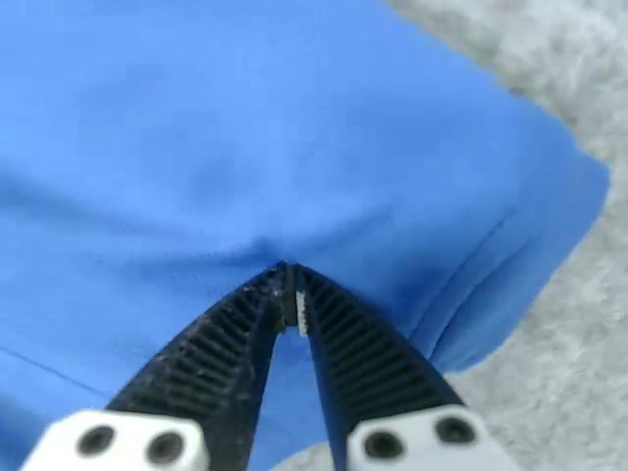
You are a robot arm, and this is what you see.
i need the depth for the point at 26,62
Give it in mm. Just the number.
106
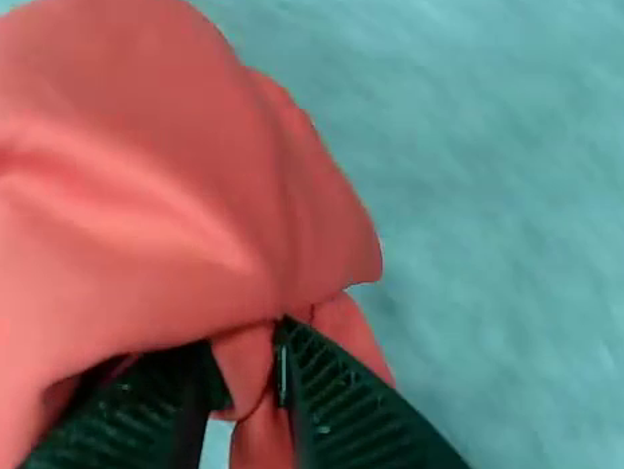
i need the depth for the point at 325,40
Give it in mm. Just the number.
255
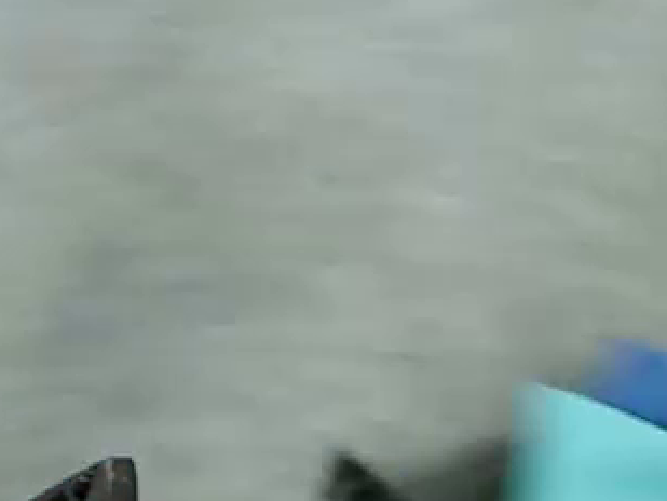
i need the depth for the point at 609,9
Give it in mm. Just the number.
435
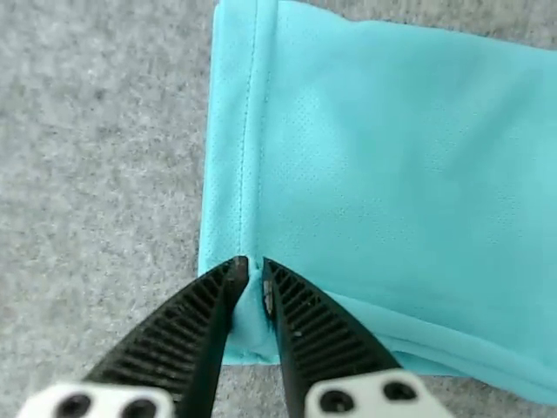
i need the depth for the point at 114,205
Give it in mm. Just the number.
158
